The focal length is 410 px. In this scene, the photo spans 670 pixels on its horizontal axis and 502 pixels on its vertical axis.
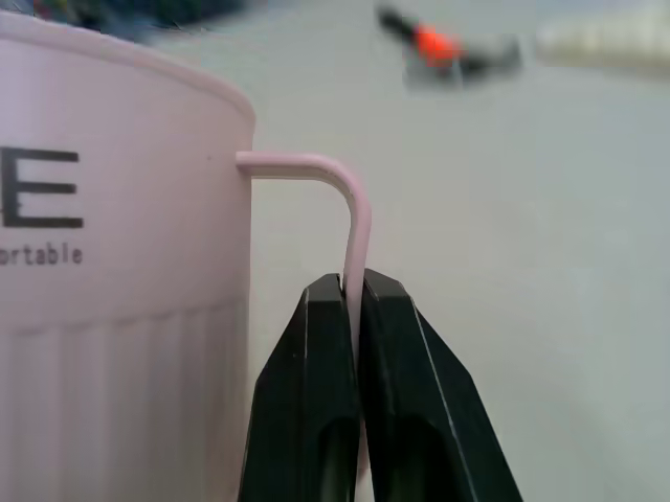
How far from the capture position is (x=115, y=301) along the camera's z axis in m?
0.068

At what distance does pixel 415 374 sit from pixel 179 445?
0.156 feet

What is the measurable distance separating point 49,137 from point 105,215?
14mm

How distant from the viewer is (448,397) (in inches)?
2.39

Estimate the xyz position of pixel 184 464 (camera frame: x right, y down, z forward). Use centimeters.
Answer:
(-2.8, 4.2, 7.9)

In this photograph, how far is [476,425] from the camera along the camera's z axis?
0.058 metres

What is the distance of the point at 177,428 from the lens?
77 millimetres

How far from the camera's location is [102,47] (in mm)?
67

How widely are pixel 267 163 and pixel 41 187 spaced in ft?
0.135

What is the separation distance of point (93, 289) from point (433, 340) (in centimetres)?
5.6

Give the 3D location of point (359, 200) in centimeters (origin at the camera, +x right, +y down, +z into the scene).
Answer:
(0.6, -1.0, 8.4)

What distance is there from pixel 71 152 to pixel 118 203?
0.010 metres

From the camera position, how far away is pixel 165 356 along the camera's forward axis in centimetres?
7.5

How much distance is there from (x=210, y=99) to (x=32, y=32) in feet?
0.097

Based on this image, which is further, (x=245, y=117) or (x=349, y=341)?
(x=245, y=117)

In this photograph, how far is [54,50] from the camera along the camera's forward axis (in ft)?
0.207

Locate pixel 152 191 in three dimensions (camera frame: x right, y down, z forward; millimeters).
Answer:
(-31, -10, 73)

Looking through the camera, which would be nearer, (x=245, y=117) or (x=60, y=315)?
(x=60, y=315)

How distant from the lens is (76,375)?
0.217 feet

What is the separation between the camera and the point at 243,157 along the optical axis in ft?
0.290
